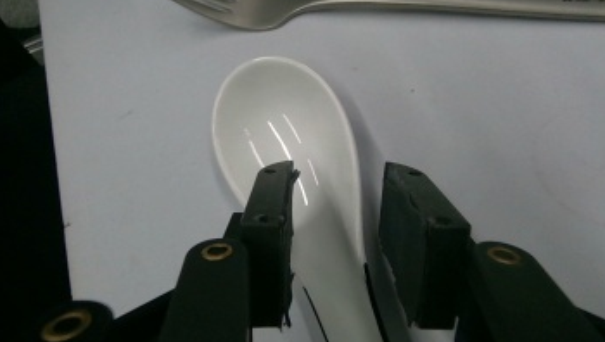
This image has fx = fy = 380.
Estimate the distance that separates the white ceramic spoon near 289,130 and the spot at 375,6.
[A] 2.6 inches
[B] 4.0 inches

A

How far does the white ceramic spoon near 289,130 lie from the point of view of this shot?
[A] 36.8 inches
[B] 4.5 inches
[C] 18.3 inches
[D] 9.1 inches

B

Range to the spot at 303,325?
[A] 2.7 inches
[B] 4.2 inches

B

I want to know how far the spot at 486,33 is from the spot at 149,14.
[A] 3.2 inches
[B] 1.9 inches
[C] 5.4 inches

C

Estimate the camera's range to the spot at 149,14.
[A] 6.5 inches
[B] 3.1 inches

A

